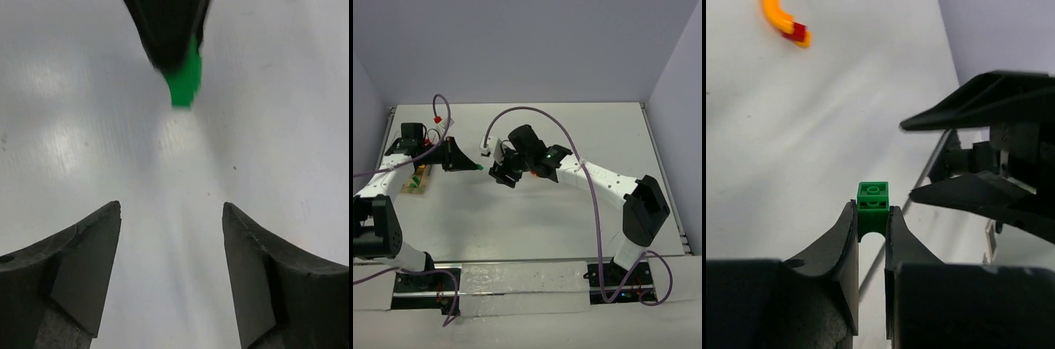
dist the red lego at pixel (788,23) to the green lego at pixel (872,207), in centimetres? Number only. 26.3
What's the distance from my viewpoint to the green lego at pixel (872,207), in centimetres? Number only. 13.5
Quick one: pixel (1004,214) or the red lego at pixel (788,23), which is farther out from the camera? red lego at pixel (788,23)
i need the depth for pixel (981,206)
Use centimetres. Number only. 19.9
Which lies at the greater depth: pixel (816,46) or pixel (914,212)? pixel (914,212)
